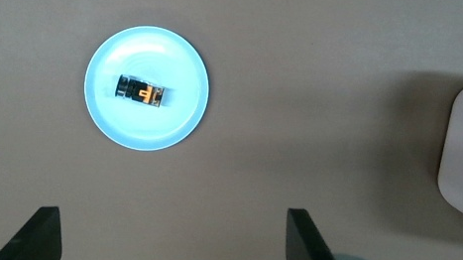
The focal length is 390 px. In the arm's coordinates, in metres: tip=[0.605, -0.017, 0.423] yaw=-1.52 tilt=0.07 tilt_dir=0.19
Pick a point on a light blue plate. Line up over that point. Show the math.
Light blue plate: pixel (153, 55)
Where the gripper would land: (194, 121)
Error right in the image ≈ -0.061 m
Error up in the image ≈ 0.102 m
Image right, in the arm's axes = (cos(yaw), sin(yaw)) = (cos(-1.52), sin(-1.52)) = (0.051, -0.999)
Image up, in the arm's axes = (-sin(yaw), cos(yaw)) = (0.999, 0.051)
Move = error right × image right + error up × image up = -0.061 × (0.051, -0.999) + 0.102 × (0.999, 0.051) = (0.099, 0.066) m
Goal = tip + move = (0.605, -0.017) + (0.099, 0.066) = (0.704, 0.049) m
Distance to move = √(0.099² + 0.066²) = 0.119 m
Lined up before moving (within 0.02 m)? 0.119 ≥ 0.02, so no
